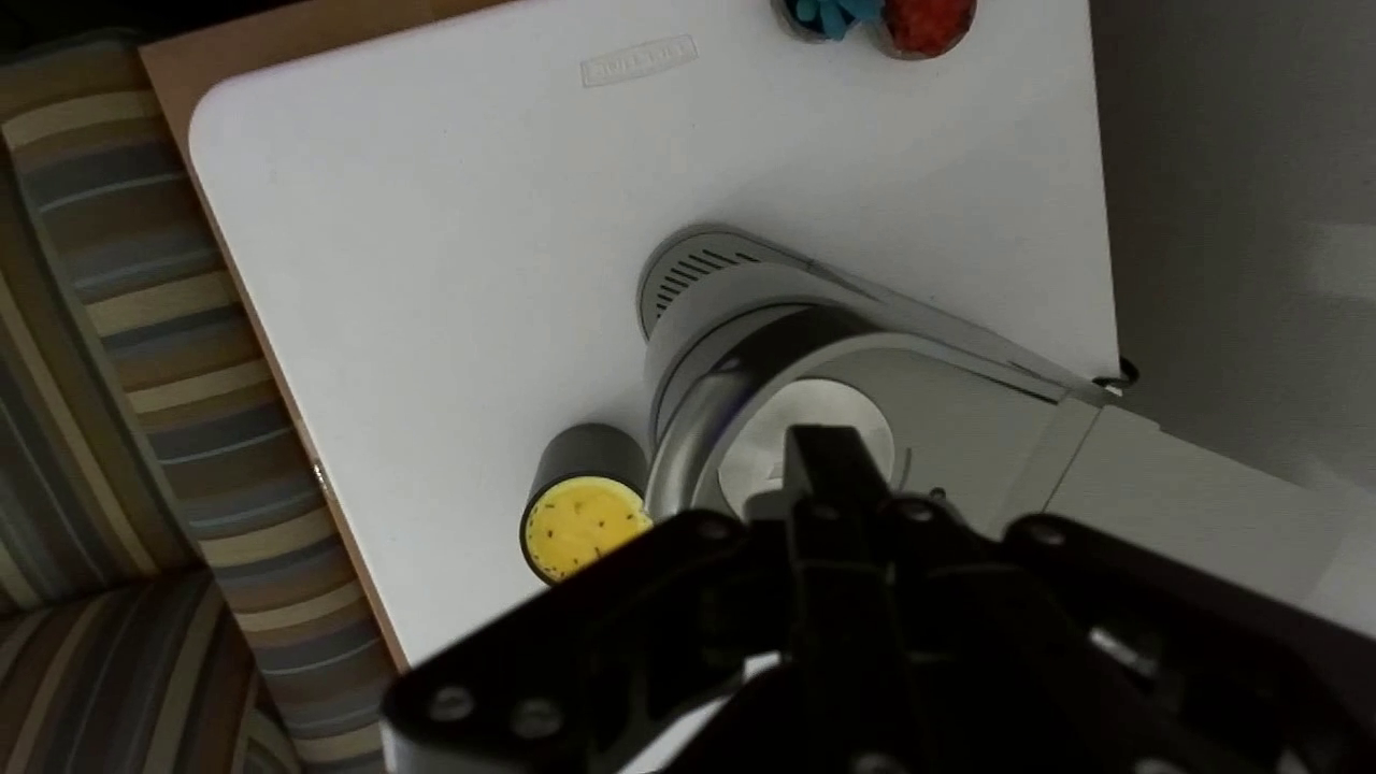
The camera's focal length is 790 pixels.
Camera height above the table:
0.560 m
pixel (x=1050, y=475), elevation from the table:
0.304 m
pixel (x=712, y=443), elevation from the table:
0.352 m
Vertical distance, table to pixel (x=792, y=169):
0.000 m
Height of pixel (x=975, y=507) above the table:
0.309 m
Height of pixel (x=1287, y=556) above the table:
0.295 m
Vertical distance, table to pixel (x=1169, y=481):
0.300 m
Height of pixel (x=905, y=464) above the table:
0.311 m
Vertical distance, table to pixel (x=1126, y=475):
0.301 m
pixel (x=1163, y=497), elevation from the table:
0.300 m
